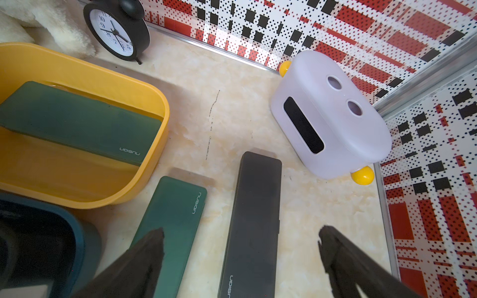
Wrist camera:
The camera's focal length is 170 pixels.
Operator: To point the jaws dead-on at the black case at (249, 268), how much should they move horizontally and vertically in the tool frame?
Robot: right by 0.011 m, down by 0.142 m
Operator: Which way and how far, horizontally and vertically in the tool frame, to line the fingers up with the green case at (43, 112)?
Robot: left by 0.275 m, up by 0.024 m
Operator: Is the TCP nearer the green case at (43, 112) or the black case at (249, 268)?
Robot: black case
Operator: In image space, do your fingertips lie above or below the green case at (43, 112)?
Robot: below
